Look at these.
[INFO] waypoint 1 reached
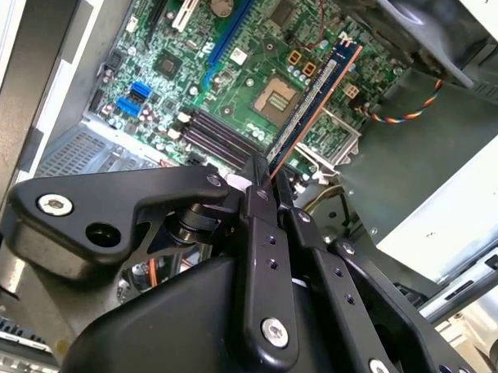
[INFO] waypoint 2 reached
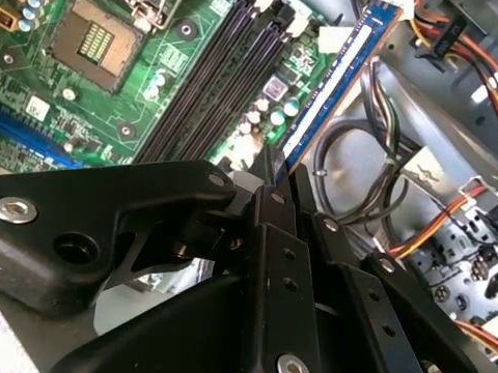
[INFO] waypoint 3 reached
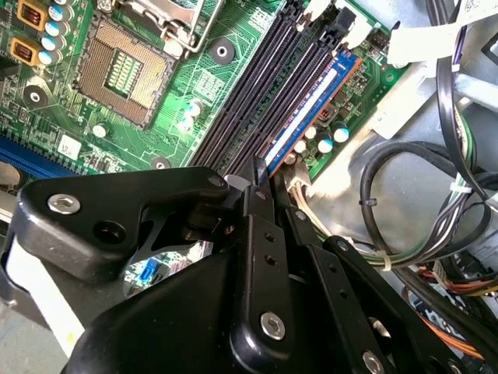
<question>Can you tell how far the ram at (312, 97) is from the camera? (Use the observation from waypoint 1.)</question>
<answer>13.6 cm.</answer>
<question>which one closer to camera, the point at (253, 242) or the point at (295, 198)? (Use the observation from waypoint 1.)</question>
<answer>The point at (253, 242).</answer>
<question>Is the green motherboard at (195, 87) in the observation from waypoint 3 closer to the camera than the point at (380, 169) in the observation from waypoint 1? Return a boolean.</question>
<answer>True</answer>
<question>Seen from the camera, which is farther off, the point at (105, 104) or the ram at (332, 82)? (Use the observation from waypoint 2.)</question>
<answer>The point at (105, 104).</answer>
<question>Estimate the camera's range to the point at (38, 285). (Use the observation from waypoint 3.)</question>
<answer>6.6 cm.</answer>
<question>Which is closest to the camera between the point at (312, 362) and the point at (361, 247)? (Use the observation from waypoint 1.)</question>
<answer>The point at (312, 362).</answer>
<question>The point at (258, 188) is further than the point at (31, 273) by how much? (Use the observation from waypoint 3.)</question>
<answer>5.7 cm.</answer>
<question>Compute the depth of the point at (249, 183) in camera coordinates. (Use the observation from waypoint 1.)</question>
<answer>13.3 cm.</answer>
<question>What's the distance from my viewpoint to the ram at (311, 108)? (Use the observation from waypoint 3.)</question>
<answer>14.3 cm.</answer>
